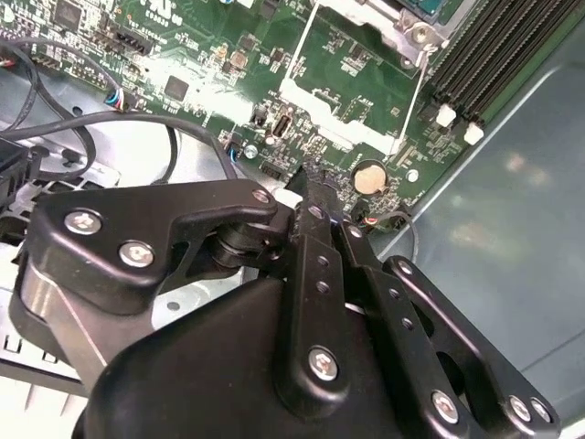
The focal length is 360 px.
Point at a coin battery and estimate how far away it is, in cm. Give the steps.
Position in the image: (369, 176)
Edge pixels: (351, 177), (388, 177)
Apparent size = 388 - 351 = 37 px
Real size ≈ 2.2 cm
Distance = focal length · real size / apparent size = 360 · 2.2 / 37 = 21.4 cm
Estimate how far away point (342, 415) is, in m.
0.063
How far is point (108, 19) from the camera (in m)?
0.176
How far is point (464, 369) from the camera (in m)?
0.097
